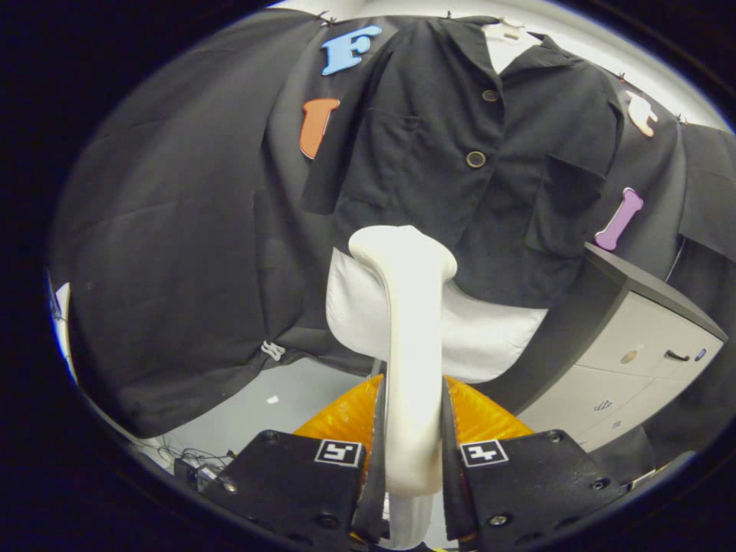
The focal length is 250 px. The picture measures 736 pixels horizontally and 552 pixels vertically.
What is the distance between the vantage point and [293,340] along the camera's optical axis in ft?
4.539

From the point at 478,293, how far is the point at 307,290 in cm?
98.2

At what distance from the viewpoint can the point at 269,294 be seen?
1165 millimetres

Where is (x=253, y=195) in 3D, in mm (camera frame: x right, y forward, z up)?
(-456, 826, 347)

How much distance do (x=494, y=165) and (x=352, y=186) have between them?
187mm

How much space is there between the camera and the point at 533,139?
0.718 feet

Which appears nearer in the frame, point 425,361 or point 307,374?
point 425,361

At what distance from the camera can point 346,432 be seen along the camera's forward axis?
0.082 meters

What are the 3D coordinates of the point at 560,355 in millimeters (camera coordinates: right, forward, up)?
(286, 273, -143)

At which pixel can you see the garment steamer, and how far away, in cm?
[408, 321], 13.9 cm

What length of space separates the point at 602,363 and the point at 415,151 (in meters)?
0.454

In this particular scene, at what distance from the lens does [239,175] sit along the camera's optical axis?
732 mm

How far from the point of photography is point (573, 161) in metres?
0.210

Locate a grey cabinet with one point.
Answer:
(632, 359)

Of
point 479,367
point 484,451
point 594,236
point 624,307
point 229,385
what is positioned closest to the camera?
point 484,451

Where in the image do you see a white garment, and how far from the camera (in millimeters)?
(487, 338), 320 millimeters

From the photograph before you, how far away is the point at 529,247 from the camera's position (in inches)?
10.71

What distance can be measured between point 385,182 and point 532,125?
227 millimetres

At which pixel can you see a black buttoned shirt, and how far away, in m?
[480,161], 0.250 m

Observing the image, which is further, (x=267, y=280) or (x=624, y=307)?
(x=267, y=280)

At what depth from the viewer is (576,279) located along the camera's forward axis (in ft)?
0.936
